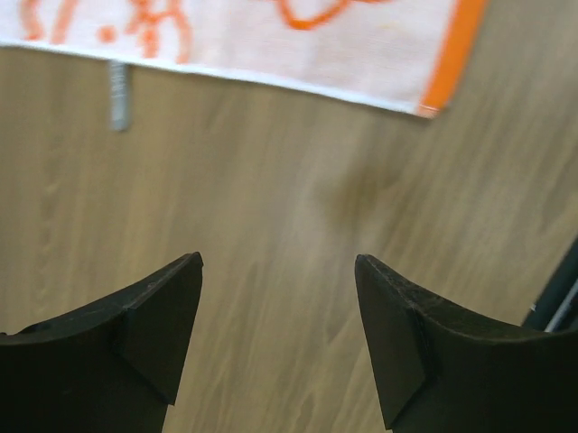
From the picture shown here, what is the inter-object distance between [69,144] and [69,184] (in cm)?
3.5

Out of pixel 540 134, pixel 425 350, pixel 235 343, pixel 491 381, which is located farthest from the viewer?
pixel 235 343

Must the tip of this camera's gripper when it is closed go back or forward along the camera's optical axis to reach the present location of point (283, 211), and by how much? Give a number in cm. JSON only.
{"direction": "forward", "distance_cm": 10.2}

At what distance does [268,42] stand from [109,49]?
130 mm

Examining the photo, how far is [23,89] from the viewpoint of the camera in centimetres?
30.6

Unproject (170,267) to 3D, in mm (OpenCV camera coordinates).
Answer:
(-43, 16, 125)

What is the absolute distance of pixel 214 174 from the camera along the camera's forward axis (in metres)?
0.263

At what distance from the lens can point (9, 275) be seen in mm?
363

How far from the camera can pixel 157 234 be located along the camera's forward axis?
291 mm

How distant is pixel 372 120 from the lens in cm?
22.0

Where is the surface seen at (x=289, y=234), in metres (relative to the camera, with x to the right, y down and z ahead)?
(-0.002, 0.010, 0.254)

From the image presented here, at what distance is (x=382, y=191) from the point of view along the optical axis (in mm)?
227

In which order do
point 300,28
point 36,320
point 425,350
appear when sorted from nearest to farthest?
1. point 425,350
2. point 300,28
3. point 36,320

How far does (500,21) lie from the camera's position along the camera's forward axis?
189mm

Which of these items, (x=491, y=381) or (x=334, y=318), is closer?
(x=491, y=381)

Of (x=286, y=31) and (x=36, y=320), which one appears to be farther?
(x=36, y=320)

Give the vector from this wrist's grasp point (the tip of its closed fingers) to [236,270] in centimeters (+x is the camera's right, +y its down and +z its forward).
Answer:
(-3.7, 2.1, 12.5)

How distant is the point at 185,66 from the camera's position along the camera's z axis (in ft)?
0.820

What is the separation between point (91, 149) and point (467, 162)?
0.941 ft

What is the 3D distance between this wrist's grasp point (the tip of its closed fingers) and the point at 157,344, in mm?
61

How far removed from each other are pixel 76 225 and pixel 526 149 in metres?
0.353

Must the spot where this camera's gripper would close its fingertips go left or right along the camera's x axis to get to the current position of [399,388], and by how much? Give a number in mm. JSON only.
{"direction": "right", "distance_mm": 34}

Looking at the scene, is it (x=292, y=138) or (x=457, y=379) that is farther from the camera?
(x=292, y=138)

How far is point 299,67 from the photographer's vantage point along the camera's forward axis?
22.2cm

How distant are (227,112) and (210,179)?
0.051m

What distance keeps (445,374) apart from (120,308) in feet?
0.248

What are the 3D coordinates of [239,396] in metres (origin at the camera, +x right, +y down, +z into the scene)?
(-0.044, 0.149, 0.299)
